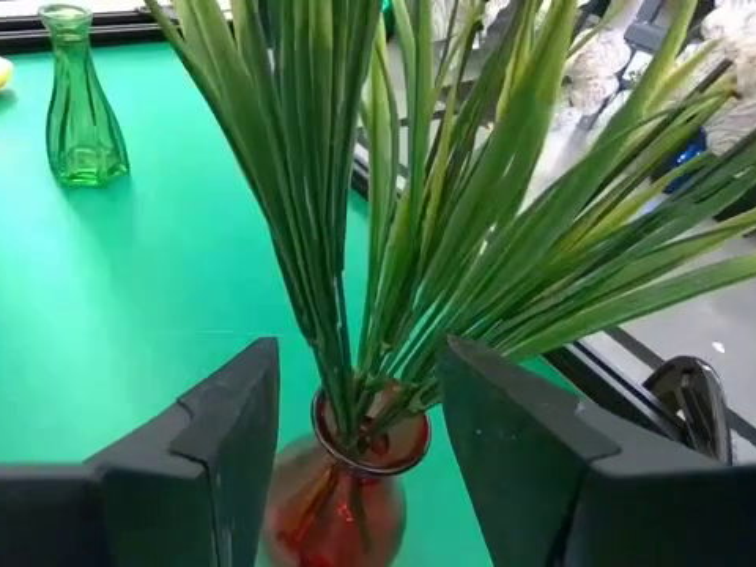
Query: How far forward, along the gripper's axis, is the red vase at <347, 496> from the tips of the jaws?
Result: Moving straight along its axis, the tool tip reaches the level of the red vase at <347, 496> after 0.067 meters.
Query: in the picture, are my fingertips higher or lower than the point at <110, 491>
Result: In the picture, the fingertips appear higher than the point at <110, 491>.
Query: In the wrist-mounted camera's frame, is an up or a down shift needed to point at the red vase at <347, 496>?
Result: For the jaws to point directly at the red vase at <347, 496>, the camera frame direction is down.
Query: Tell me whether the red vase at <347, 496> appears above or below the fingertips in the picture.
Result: In the picture, the red vase at <347, 496> is below the fingertips.
